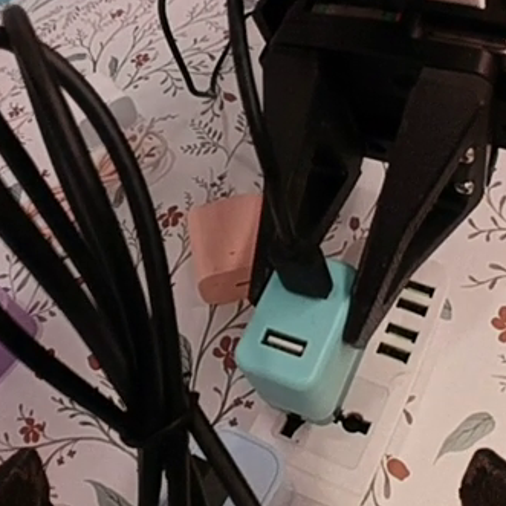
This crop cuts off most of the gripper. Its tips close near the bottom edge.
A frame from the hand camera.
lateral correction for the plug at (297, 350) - Right
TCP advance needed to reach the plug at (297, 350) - 4.6 centimeters
